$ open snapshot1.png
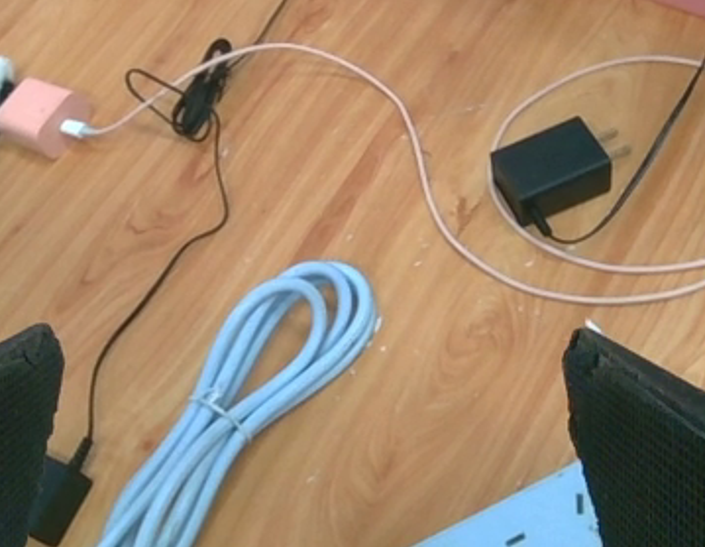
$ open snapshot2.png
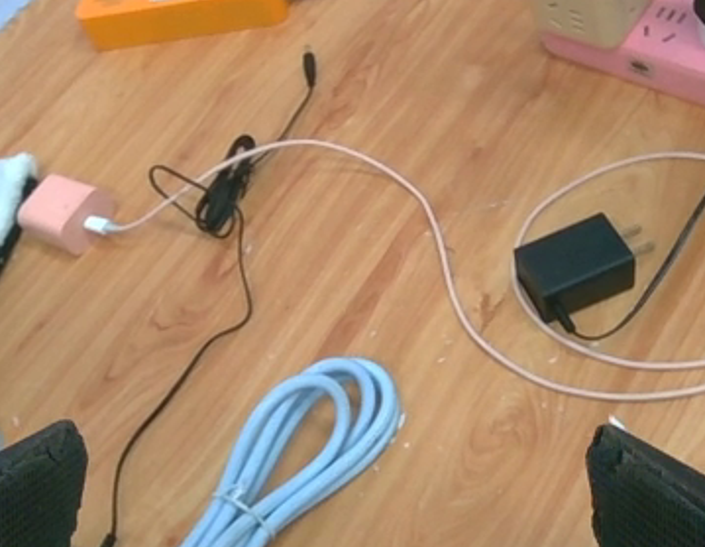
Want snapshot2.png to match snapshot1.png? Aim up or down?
Down

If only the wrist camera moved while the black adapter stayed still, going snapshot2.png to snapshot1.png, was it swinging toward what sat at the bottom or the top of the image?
The bottom

